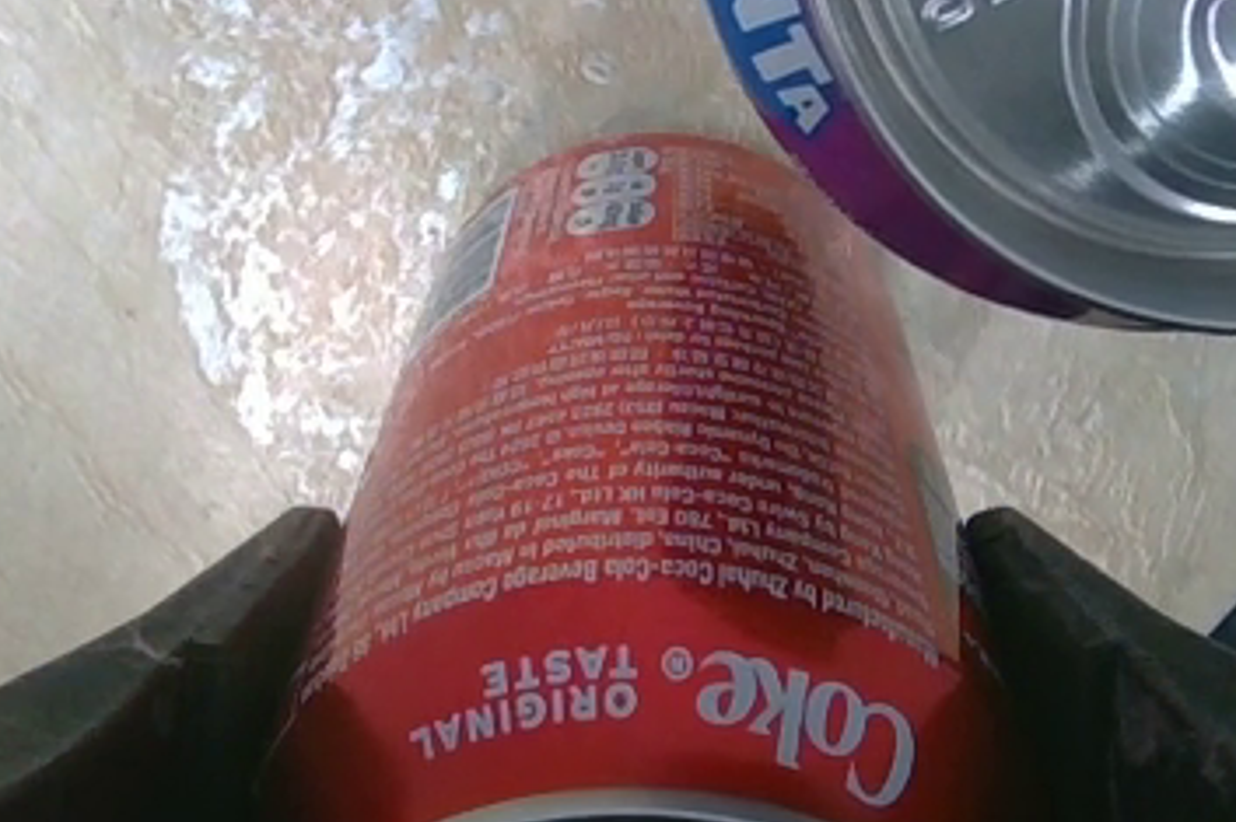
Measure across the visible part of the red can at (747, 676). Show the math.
Physical size ≈ 5.5 cm
Edges: (302, 676), (992, 676)
Size in the image = 992 - 302 = 690 px
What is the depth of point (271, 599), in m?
0.122
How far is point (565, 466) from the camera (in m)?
0.109
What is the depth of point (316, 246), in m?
0.197
